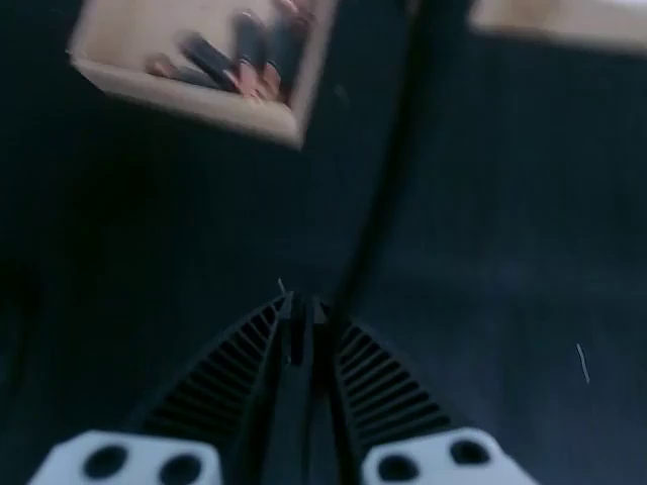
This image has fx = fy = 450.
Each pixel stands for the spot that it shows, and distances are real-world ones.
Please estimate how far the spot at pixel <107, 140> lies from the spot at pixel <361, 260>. 0.210 metres
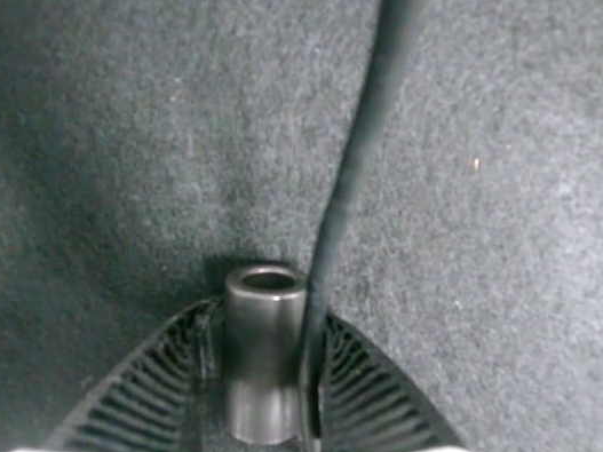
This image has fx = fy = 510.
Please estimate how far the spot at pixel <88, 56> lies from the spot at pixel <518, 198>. 0.101 metres
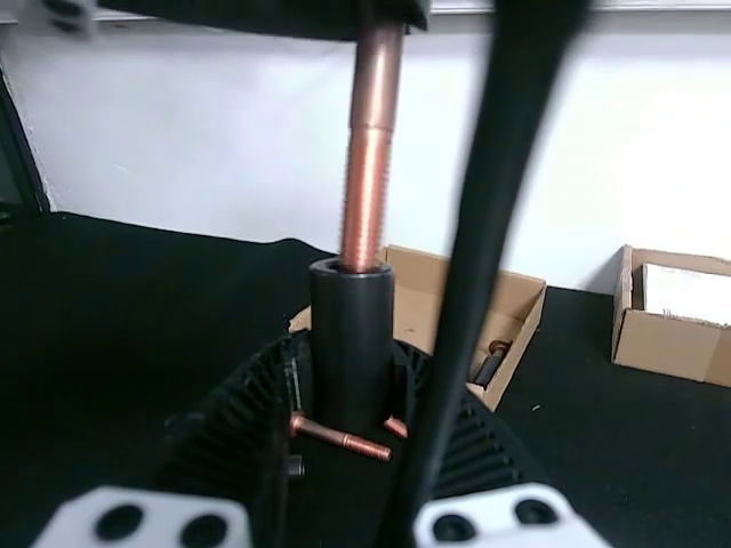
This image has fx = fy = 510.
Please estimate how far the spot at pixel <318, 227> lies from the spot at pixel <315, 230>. 0.004 metres
